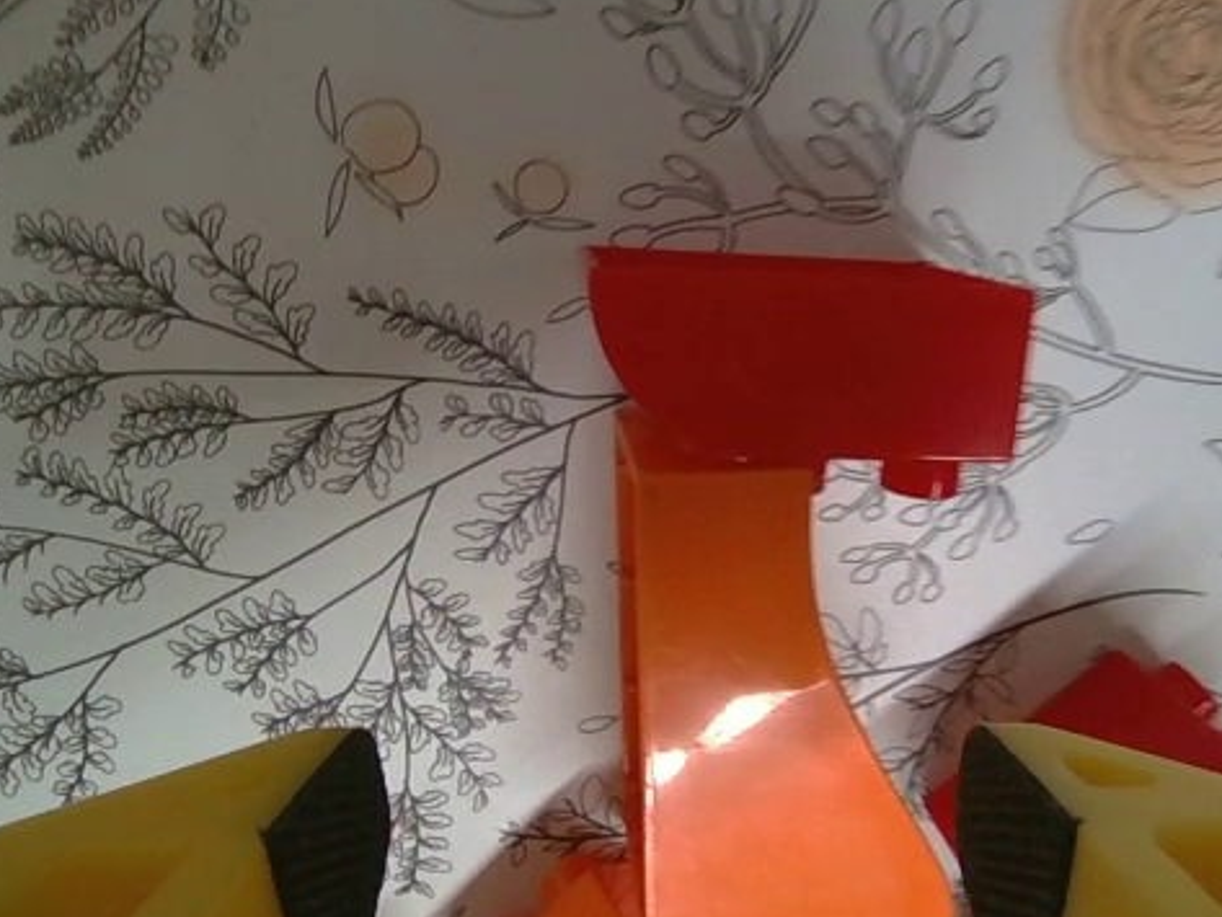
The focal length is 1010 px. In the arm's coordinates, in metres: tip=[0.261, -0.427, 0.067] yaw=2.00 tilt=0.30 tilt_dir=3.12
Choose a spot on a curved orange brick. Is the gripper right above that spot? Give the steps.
Curved orange brick: pixel (737, 737)
Where the gripper would land: (649, 691)
Error right in the image ~ 0.010 m
Error up in the image ~ -0.005 m
Image right, in the arm's axes = (cos(yaw), sin(yaw)) = (cos(2.00), sin(2.00)) = (-0.416, 0.909)
Image up, in the arm's axes = (-sin(yaw), cos(yaw)) = (-0.909, -0.416)
Move = error right * image right + error up * image up = 0.010 * (-0.416, 0.909) + (-0.005) * (-0.909, -0.416) = (0.000, 0.011) m
New position = tip + move = (0.261, -0.427) + (0.000, 0.011) = (0.261, -0.416) m
Length of the move = sqrt(0.000**2 + 0.011**2) = 0.011 m
Lined up (within 0.02 m)? 0.011 < 0.02, so yes
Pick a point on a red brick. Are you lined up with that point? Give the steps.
Red brick: pixel (815, 355)
Where the gripper would land: (649, 691)
Error right in the image ~ 0.018 m
Error up in the image ~ 0.037 m
Image right, in the arm's axes = (cos(yaw), sin(yaw)) = (cos(2.00), sin(2.00)) = (-0.416, 0.909)
Image up, in the arm's axes = (-sin(yaw), cos(yaw)) = (-0.909, -0.416)
Move = error right * image right + error up * image up = 0.018 * (-0.416, 0.909) + 0.037 * (-0.909, -0.416) = (-0.041, 0.001) m
New position = tip + move = (0.261, -0.427) + (-0.041, 0.001) = (0.220, -0.426) m
Length of the move = sqrt((-0.041)**2 + 0.001**2) = 0.041 m
Lined up (within 0.02 m)? 0.041 >= 0.02, so no
